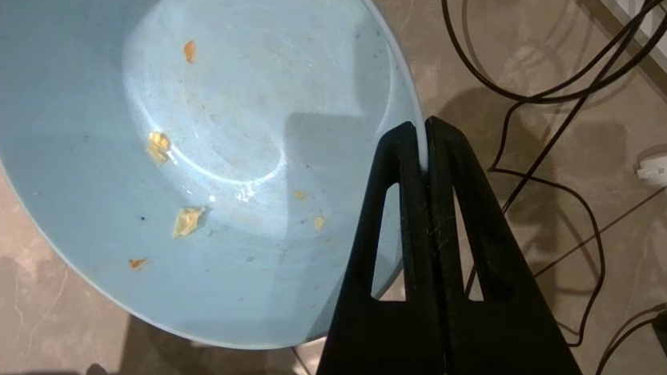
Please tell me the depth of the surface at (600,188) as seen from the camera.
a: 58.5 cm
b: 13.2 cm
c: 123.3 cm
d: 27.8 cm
a
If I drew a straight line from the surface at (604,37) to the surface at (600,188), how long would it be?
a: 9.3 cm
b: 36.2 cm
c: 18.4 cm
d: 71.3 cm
c
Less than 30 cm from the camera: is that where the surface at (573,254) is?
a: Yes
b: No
b
